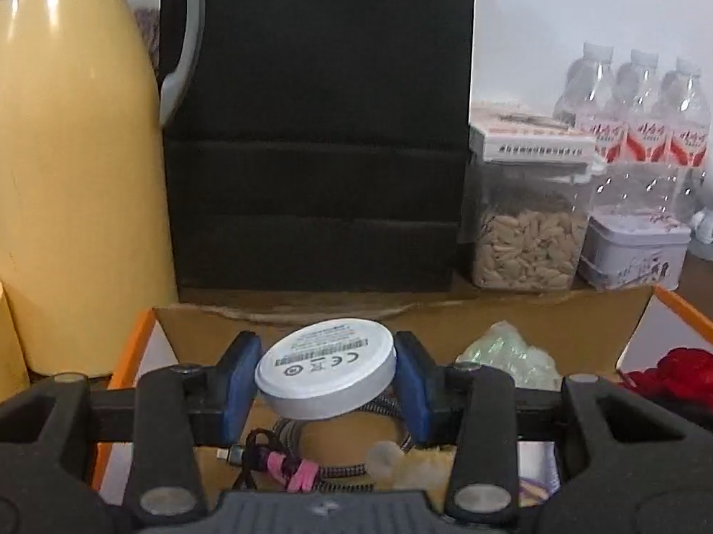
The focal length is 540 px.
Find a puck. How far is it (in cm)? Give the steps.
Pixel: (325, 365)
Opposite edges: (259, 392), (394, 347)
Span in the image = √((394 − 259)² + (392 − 347)²) = 142 px
Actual span ≈ 3.4 cm
Depth = focal length × actual span ÷ span in the image = 540 × 3.4 ÷ 142 = 12.9 cm
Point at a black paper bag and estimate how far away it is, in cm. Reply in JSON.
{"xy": [324, 92], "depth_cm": 42.1}
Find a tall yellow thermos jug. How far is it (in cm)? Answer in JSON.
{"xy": [65, 179], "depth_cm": 28.8}
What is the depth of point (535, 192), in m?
0.429
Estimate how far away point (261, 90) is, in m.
0.424
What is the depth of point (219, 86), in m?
0.424
